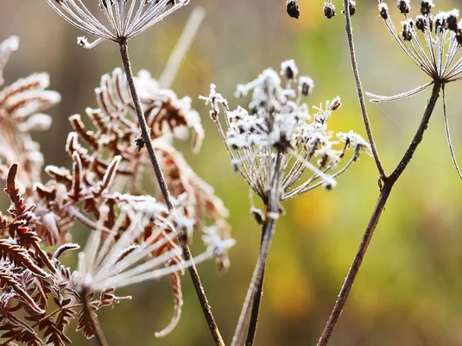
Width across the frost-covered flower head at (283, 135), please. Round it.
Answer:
The frost-covered flower head at (283, 135): about 6 centimetres.
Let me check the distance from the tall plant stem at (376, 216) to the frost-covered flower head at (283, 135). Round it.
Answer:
Best guess: 5 centimetres.
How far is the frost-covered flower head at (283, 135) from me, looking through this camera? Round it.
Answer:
30 centimetres or so.
